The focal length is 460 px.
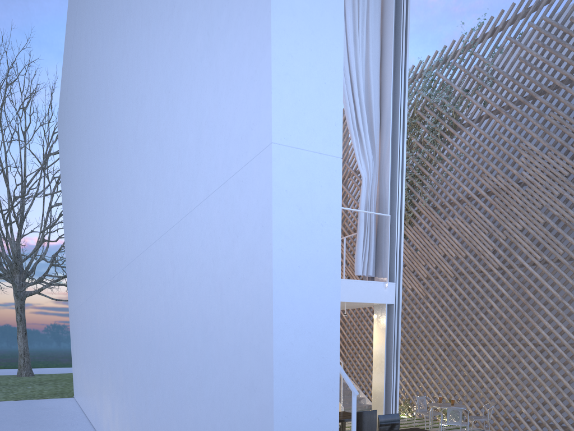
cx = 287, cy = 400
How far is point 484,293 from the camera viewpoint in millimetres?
4842

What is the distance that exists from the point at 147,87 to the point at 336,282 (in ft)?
5.11

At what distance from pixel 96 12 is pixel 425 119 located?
349 cm

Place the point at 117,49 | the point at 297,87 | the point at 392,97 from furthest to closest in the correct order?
the point at 392,97 > the point at 117,49 > the point at 297,87

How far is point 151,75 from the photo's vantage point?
1936 mm

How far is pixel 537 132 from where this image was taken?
4.35 metres

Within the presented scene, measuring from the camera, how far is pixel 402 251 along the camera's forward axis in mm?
3622

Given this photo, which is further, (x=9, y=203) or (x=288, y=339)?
(x=9, y=203)

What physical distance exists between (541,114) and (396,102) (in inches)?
68.6

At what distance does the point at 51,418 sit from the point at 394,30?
5.32 metres

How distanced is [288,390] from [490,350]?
14.4 feet

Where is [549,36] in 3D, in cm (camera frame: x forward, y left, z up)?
(415, -236, 328)

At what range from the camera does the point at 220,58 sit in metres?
1.27

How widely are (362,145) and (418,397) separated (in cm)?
247

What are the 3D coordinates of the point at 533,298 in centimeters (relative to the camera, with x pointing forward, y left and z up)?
(443, -237, 98)

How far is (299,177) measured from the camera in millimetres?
1077

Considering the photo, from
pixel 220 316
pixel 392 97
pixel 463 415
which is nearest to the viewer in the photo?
pixel 220 316

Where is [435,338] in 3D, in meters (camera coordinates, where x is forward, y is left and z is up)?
(7.11, -2.30, 0.97)

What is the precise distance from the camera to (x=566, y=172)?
162 inches

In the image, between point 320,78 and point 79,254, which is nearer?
point 320,78

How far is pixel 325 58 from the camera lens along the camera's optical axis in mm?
1075

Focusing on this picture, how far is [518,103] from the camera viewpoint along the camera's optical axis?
454 centimetres

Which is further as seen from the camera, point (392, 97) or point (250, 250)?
point (392, 97)
